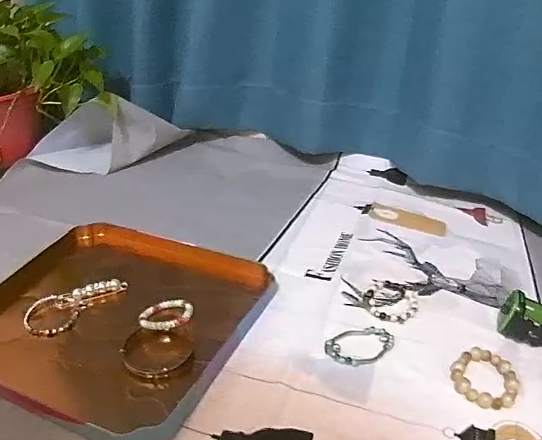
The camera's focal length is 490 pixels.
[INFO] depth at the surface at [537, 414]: 34.8 cm
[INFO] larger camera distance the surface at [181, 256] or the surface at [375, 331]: the surface at [181, 256]
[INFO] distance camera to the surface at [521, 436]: 32.4 cm
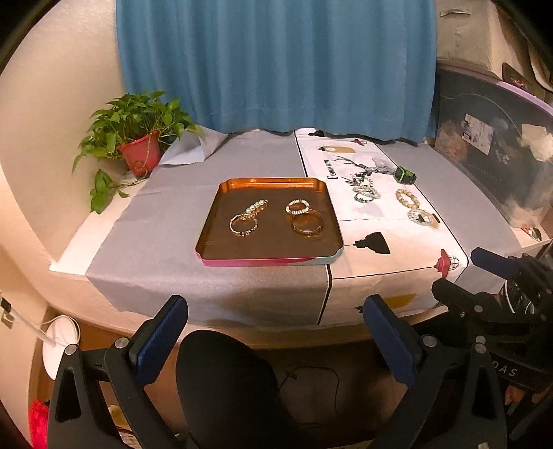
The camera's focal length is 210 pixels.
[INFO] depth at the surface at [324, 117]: 72.5 cm
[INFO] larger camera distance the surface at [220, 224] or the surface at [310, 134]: the surface at [310, 134]
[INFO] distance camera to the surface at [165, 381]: 63.0 cm
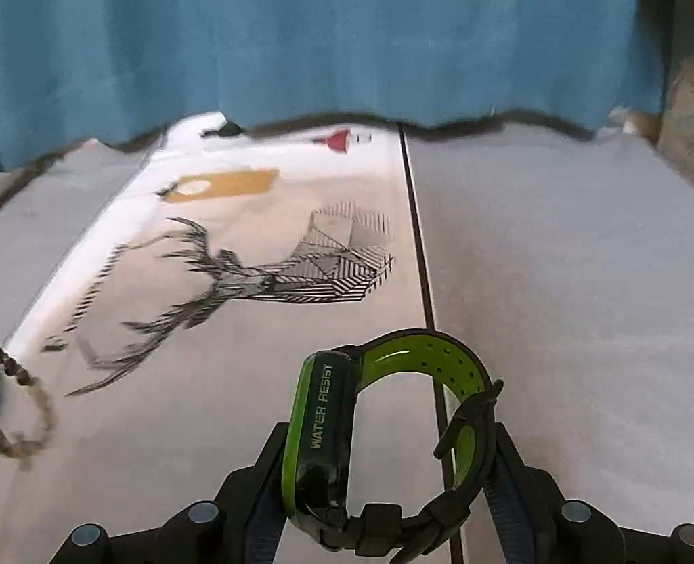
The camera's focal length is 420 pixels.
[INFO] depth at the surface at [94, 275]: 30.0 cm
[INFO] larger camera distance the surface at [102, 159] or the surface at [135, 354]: the surface at [102, 159]
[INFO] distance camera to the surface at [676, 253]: 26.6 cm
